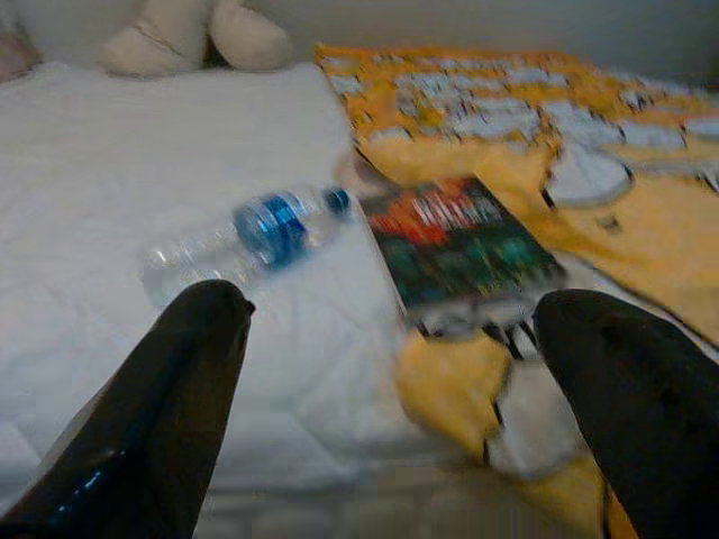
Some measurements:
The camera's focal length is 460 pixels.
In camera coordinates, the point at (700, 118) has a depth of 0.767 meters.
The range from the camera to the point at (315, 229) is 0.456 meters.
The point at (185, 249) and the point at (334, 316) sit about 0.170 meters from each other.
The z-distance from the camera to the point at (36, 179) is 0.595 meters.
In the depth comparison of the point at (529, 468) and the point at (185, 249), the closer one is the point at (529, 468).
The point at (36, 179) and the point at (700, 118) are 1.020 meters apart.
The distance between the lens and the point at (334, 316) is 0.361 meters.
